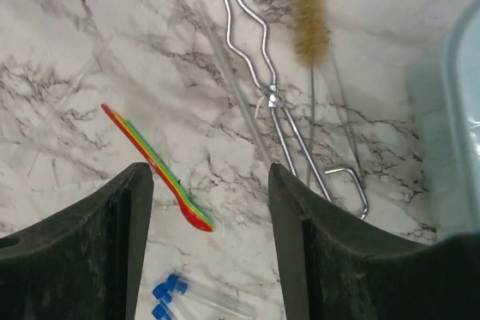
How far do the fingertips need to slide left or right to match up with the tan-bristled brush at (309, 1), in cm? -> right by 7.2 cm
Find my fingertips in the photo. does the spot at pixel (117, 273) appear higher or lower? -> lower
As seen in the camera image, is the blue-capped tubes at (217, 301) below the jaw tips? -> yes
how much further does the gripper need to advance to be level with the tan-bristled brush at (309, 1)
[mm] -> 172 mm
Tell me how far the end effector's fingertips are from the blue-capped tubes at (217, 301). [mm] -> 233 mm
